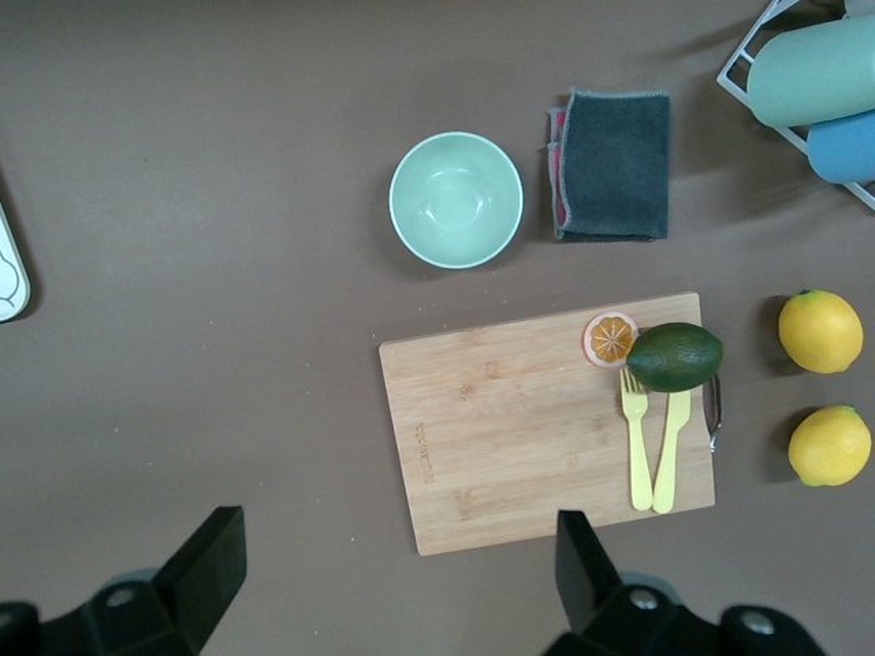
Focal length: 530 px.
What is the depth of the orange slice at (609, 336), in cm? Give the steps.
Actual span ≈ 5.8 cm
Opposite edges: (596, 364), (621, 312)
Apparent span = √((621 − 596)² + (364 − 312)²) = 58 px
Depth = focal length × actual span ÷ apparent span = 530 × 5.8 ÷ 58 = 53.0 cm
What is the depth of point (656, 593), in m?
0.105
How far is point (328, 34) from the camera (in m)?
0.500
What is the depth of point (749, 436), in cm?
57.3
